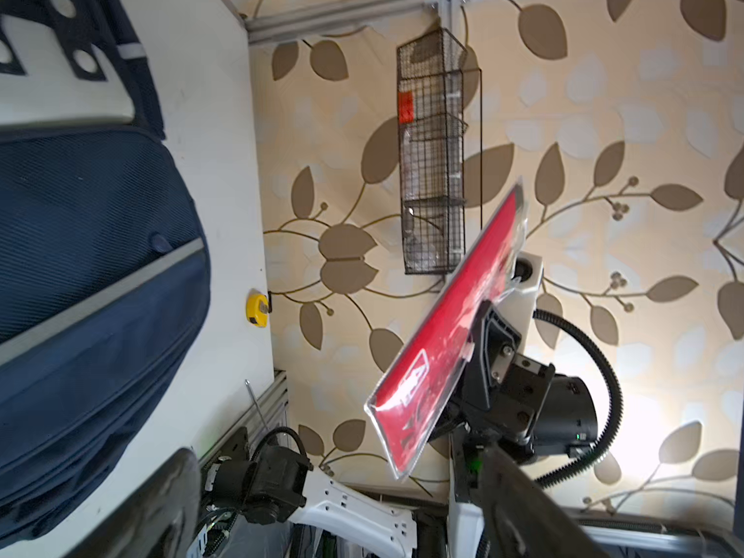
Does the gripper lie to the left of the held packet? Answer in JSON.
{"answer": true}
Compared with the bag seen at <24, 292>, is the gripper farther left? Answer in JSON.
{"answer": false}
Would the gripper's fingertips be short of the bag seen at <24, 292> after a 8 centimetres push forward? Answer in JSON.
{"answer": true}
